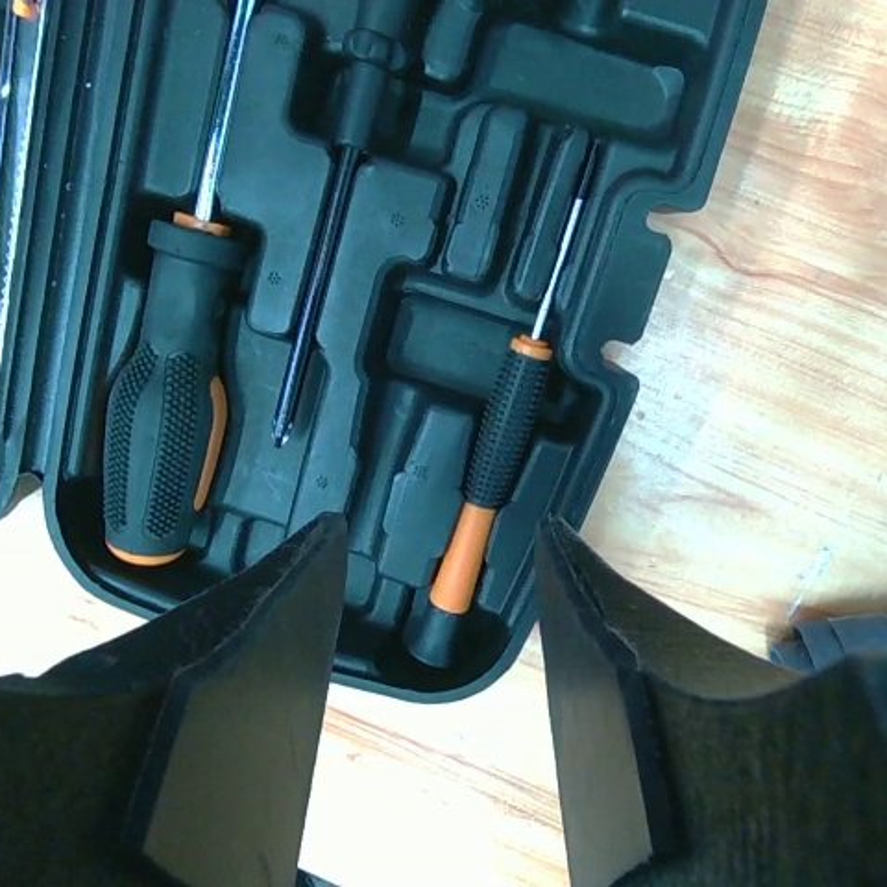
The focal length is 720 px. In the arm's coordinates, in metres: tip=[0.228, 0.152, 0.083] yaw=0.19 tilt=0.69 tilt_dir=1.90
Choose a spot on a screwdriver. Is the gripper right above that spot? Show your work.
Screwdriver: at (514, 407)
Going straight down, the gripper lands at: (464, 482)
Gap right in the image ≈ 0.013 m
Gap up in the image ≈ 0.021 m
Image right, in the arm's axes = (cos(yaw), sin(yaw)) = (cos(0.19), sin(0.19)) = (0.982, 0.189)
Image up, in the arm's axes = (-sin(yaw), cos(yaw)) = (-0.189, 0.982)
Move = gap right × image right + gap up × image up = 0.013 × (0.982, 0.189) + 0.021 × (-0.189, 0.982) = (0.009, 0.023) m
New position = tip + move = (0.228, 0.152) + (0.009, 0.023) = (0.237, 0.175) m
Length of the move = √(0.009² + 0.023²) = 0.025 m
Lined up (within 0.02 m)? 0.025 ≥ 0.02, so no
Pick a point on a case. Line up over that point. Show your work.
Case: at (501, 97)
Going straight down, the gripper lands at: (464, 482)
Gap right in the image ≈ 0.008 m
Gap up in the image ≈ 0.100 m
Image right, in the arm's axes = (cos(yaw), sin(yaw)) = (cos(0.19), sin(0.19)) = (0.982, 0.189)
Image up, in the arm's axes = (-sin(yaw), cos(yaw)) = (-0.189, 0.982)
Move = gap right × image right + gap up × image up = 0.008 × (0.982, 0.189) + 0.100 × (-0.189, 0.982) = (-0.011, 0.100) m
New position = tip + move = (0.228, 0.152) + (-0.011, 0.100) = (0.217, 0.252) m
Length of the move = √((-0.011)² + 0.100²) = 0.101 m
Lined up already (within 0.02 m)? 0.101 ≥ 0.02, so no
